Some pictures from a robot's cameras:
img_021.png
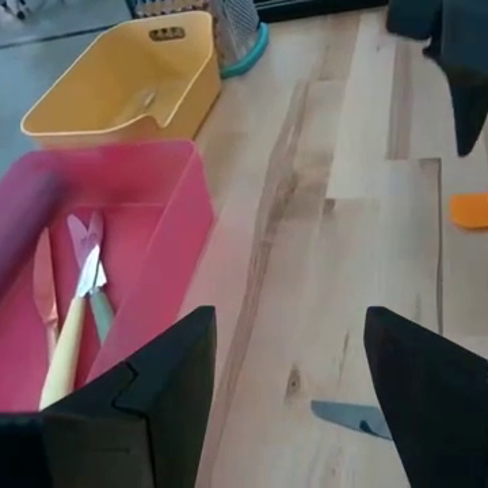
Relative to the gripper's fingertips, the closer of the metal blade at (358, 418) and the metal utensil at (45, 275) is the metal blade.
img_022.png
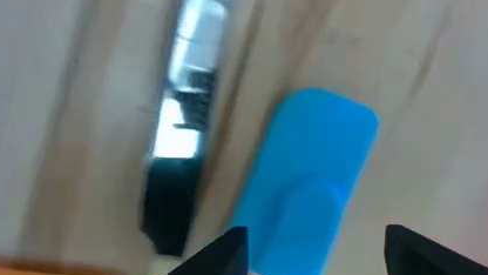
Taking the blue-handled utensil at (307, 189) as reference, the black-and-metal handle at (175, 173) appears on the left side in the photo.
